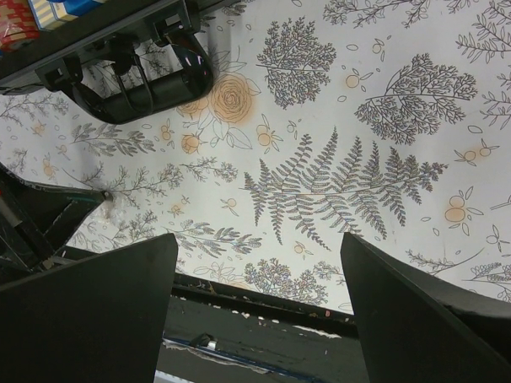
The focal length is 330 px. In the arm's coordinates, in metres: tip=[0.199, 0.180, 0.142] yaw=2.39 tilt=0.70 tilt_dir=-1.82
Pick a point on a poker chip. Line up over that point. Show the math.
Poker chip: pixel (15, 27)
Where the gripper would land: (320, 182)
Offset right in the image ≈ -0.222 m
Offset up in the image ≈ 0.118 m
Image right, in the arm's axes = (cos(yaw), sin(yaw)) = (cos(2.39), sin(2.39)) = (-0.731, 0.683)
Image up, in the arm's axes = (-sin(yaw), cos(yaw)) = (-0.683, -0.731)
Move = offset right × image right + offset up × image up = -0.222 × (-0.731, 0.683) + 0.118 × (-0.683, -0.731) = (0.082, -0.238) m
Target = tip + move = (0.199, 0.180) + (0.082, -0.238) = (0.281, -0.058) m
Length of the move = √(0.082² + (-0.238)²) = 0.252 m
Already lined up (within 0.02 m)? 0.252 ≥ 0.02, so no
